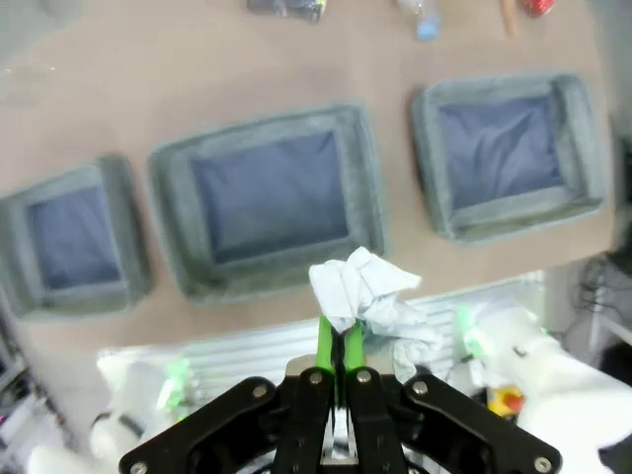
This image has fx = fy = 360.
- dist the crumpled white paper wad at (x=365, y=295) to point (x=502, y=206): 47.0 cm.
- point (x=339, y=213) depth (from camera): 51.2 cm.
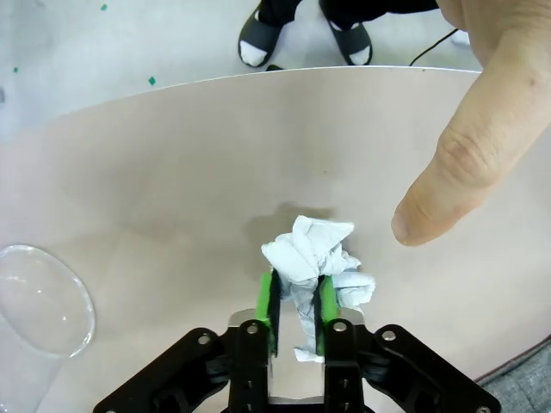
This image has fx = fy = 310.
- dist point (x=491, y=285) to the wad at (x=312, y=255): 16.3 cm.
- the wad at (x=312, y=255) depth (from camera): 14.1 cm.
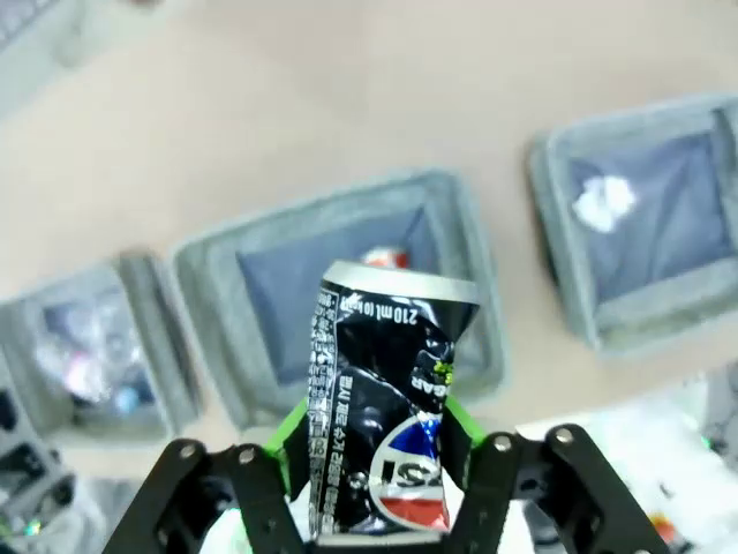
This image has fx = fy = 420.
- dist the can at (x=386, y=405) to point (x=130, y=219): 46.8 cm.
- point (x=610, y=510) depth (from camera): 7.5 cm.
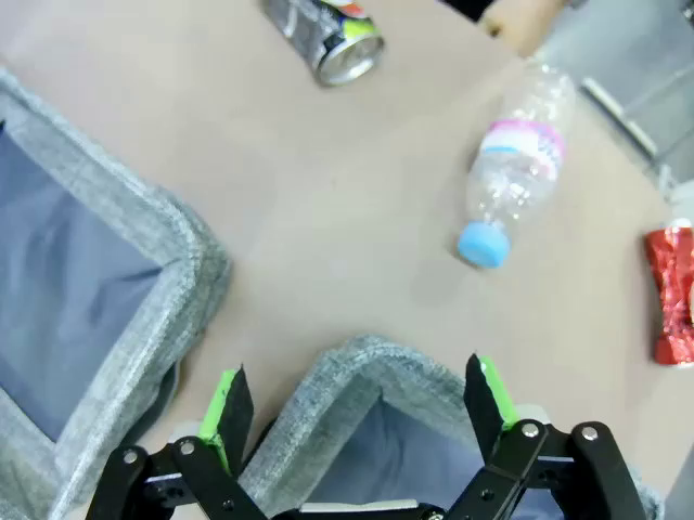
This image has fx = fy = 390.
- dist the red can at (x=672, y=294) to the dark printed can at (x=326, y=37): 33.7 cm.
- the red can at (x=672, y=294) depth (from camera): 25.2 cm.
